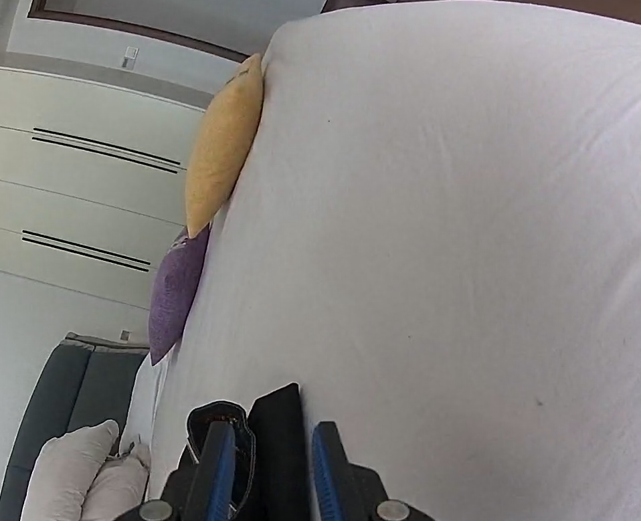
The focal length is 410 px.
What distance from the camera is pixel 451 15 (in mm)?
267

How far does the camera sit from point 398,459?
196 millimetres

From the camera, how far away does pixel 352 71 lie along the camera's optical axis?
43.7 centimetres

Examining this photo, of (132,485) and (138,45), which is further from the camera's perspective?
(138,45)

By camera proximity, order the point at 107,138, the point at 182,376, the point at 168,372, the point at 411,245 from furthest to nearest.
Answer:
the point at 107,138, the point at 168,372, the point at 182,376, the point at 411,245

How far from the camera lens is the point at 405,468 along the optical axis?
0.617 ft

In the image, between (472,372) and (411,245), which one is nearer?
(472,372)

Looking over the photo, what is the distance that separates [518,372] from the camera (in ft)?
0.496

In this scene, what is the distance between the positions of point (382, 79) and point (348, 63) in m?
0.127

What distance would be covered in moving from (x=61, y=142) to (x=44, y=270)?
1.011 metres

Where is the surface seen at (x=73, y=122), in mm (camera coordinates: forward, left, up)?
(2168, 1513, 953)

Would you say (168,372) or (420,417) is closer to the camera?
(420,417)

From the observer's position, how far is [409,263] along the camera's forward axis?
247 mm

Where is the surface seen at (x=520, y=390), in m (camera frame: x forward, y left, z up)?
(0.147, -0.083, -0.049)

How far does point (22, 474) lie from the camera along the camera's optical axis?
134.6 centimetres

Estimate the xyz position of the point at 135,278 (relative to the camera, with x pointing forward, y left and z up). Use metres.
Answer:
(2.776, 1.341, -0.101)

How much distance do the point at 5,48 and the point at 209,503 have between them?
3.598 metres

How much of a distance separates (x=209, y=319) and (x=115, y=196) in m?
2.054

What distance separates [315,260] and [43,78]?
103.17 inches

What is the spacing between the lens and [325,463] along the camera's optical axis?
0.092 meters

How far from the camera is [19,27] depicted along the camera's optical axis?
213.3 centimetres

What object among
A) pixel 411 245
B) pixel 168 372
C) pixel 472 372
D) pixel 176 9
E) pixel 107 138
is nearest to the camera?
pixel 472 372

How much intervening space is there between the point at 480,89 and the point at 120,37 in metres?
3.105
